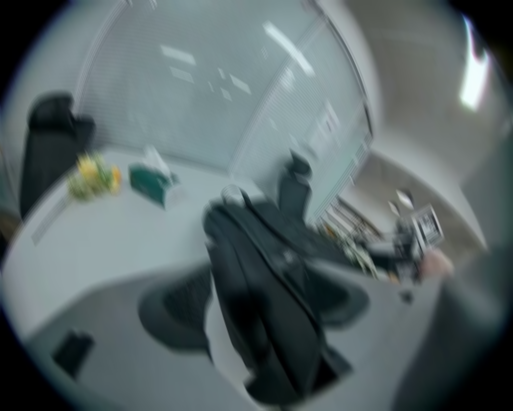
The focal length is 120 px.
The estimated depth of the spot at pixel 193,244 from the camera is 27.5cm.
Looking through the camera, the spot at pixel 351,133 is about 124.7cm away.
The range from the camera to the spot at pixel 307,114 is 81.3cm.
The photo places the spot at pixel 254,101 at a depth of 61.0cm.
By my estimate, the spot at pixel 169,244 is 23.8cm from the camera.
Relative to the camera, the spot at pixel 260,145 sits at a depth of 82.7cm.
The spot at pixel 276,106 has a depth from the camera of 68.7cm.
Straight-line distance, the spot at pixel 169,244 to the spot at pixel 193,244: 5.7cm.
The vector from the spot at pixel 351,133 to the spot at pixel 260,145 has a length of 141.1cm.
